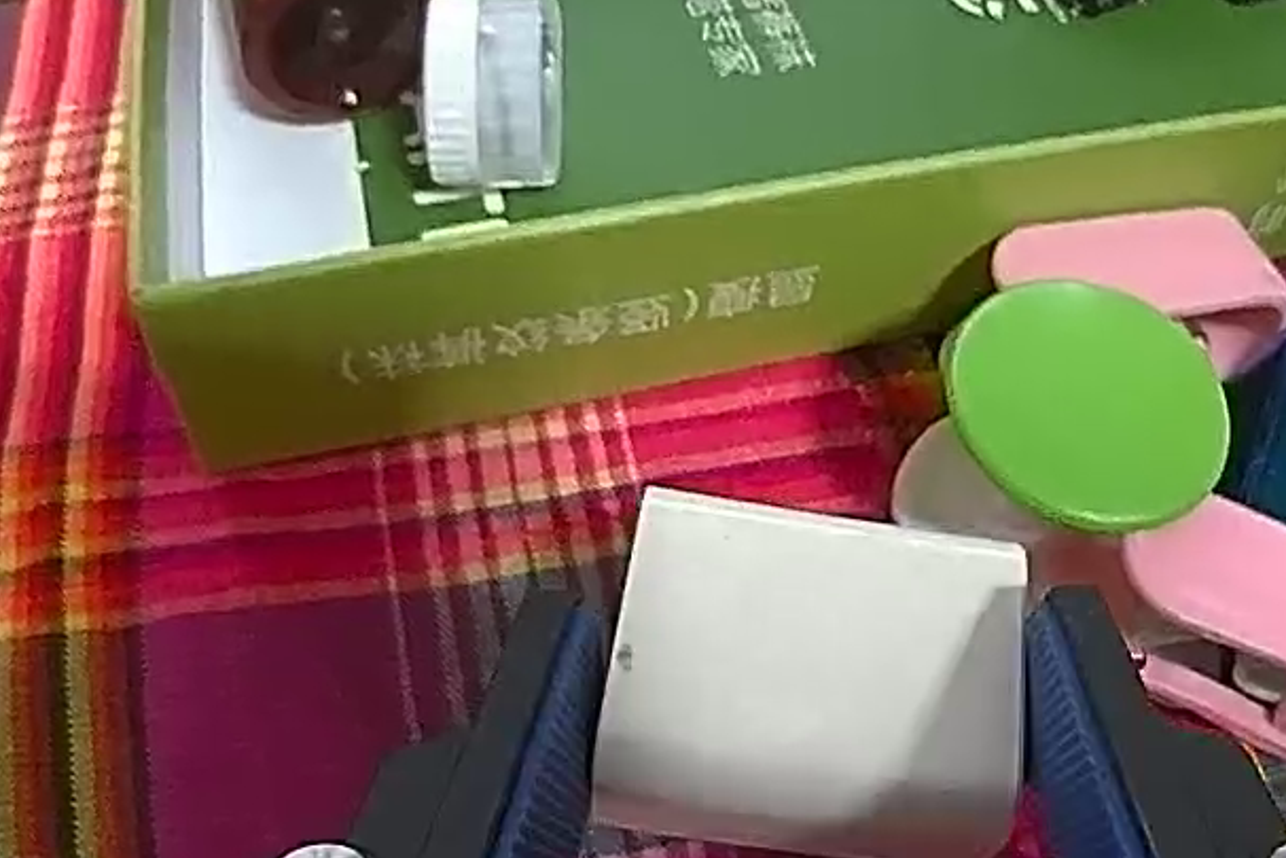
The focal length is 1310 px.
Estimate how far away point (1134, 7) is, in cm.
23.7
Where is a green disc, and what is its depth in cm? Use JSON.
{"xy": [1083, 407], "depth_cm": 14.1}
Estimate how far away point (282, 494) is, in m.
0.153
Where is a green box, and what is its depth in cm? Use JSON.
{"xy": [808, 312], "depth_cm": 16.7}
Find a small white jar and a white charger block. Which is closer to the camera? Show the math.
Small white jar: pixel (494, 90), depth ≈ 17.0 cm
White charger block: pixel (808, 715), depth ≈ 11.5 cm
Comparison: 11.5 < 17.0
Closer to the camera: white charger block
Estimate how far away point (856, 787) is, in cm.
11.3
